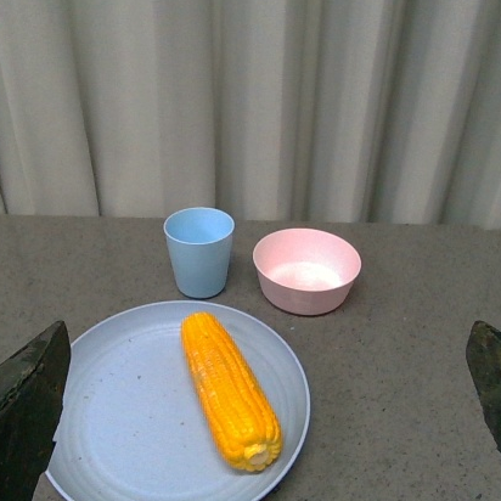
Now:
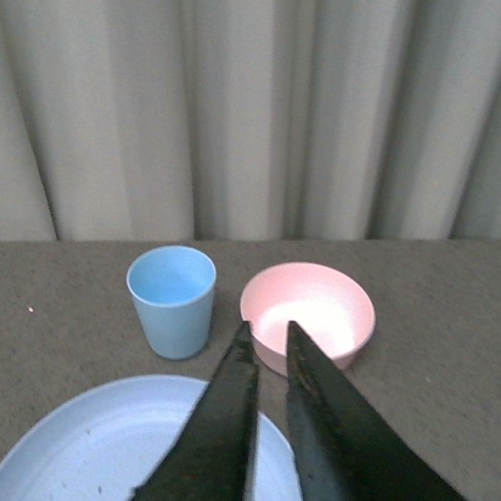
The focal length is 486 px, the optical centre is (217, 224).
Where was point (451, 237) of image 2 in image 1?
[436, 224]
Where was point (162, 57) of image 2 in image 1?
[195, 61]
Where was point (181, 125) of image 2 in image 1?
[208, 117]
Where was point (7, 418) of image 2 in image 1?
hidden
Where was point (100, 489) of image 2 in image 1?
[139, 377]
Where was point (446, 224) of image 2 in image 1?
[430, 211]
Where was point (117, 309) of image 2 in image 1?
[150, 264]
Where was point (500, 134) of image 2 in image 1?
[473, 134]
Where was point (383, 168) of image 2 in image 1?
[375, 161]
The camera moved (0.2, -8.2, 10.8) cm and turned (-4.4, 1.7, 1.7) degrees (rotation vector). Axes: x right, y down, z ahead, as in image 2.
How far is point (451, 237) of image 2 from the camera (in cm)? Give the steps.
Same point in image 1: (436, 224)
Lens distortion: small
With the camera's turn undone = (436, 224) rotated by (4.4, -1.7, -1.7) degrees = (419, 181)
Disparity in y = 181 − 237 = -56 px
Pixels from centre = 181 − 224 = -43 px
Depth = (focal length × move down − pixels from centre × move ahead) / disparity = (486 × (-8.2) − (-43) × 10.8) / (-56) = (-3985.2 − (-464.4)) / (-56) = -3520.8 / (-56) = 62.9 cm
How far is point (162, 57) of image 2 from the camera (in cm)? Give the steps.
Same point in image 1: (195, 61)
Lens distortion: small
With the camera's turn undone = (195, 61) rotated by (4.4, -1.7, -1.7) degrees = (174, 19)
Disparity in y = 19 − 57 = -38 px
Pixels from centre = 19 − 224 = -205 px
Depth = (focal length × move down − pixels from centre × move ahead) / disparity = (486 × (-8.2) − (-205) × 10.8) / (-38) = (-3985.2 − (-2214)) / (-38) = -1771.2 / (-38) = 46.6 cm
